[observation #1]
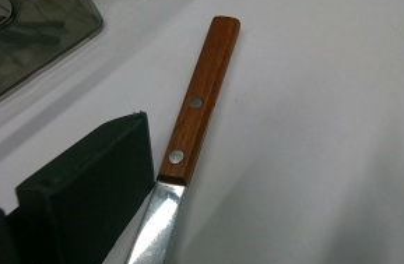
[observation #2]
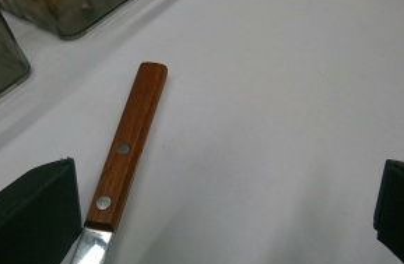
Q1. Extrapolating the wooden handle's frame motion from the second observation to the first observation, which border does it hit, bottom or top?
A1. Top.

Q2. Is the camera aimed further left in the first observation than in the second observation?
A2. Yes.

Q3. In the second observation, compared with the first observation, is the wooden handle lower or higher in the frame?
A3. Lower.

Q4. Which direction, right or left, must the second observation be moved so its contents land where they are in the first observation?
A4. Right.

